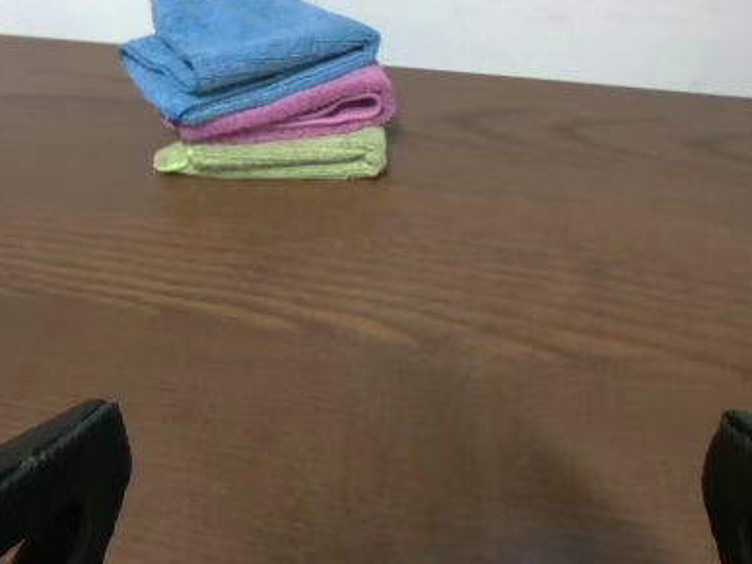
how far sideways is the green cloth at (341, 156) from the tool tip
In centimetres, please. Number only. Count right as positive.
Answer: -4.9
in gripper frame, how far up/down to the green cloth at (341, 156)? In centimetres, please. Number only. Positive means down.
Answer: 8.2
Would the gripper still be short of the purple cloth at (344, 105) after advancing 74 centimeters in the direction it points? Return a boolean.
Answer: false
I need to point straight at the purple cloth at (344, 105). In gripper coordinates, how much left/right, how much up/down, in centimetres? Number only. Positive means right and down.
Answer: [-4.9, 5.7]
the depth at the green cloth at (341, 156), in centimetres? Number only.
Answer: 43.2
